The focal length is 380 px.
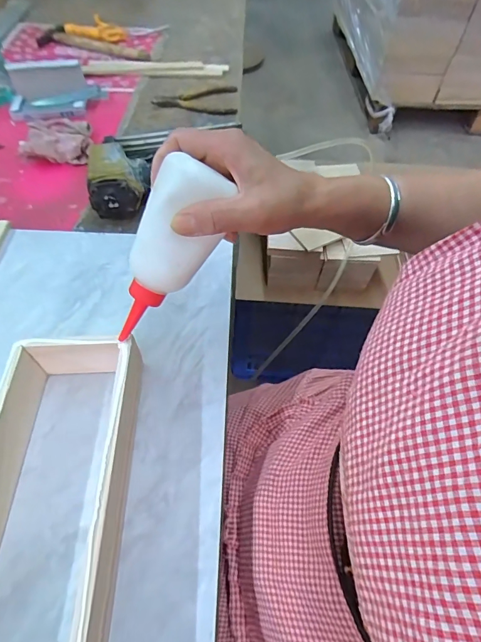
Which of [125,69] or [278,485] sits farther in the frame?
[125,69]

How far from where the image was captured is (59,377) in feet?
1.197

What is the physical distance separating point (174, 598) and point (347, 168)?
2.798 feet

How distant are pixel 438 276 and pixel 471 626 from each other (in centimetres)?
13.7

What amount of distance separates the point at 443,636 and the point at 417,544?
0.026 meters

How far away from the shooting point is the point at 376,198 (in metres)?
0.308

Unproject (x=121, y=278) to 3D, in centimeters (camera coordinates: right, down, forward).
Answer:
(-13.9, -5.0, 43.8)

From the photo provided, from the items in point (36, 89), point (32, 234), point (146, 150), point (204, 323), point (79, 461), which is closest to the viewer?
point (79, 461)

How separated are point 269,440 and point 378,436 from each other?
24.8 centimetres

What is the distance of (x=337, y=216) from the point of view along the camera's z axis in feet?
1.012

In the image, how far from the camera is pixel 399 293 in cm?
20.9

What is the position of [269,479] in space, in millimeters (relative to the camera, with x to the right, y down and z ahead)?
(26, 143, 343)

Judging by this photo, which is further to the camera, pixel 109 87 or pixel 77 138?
pixel 109 87

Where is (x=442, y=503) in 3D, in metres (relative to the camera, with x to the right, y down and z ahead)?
(0.071, 0.064, 0.134)

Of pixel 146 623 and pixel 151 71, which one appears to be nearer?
pixel 146 623

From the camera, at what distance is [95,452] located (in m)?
0.326

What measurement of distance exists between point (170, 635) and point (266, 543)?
0.312 feet

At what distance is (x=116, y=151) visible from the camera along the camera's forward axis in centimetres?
49.2

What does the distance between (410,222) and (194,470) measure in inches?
11.28

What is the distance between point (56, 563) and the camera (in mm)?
286

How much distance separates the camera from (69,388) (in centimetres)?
36.0

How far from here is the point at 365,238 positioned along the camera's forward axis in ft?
1.116

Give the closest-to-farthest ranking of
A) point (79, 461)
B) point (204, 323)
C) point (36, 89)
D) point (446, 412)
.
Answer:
1. point (446, 412)
2. point (79, 461)
3. point (204, 323)
4. point (36, 89)
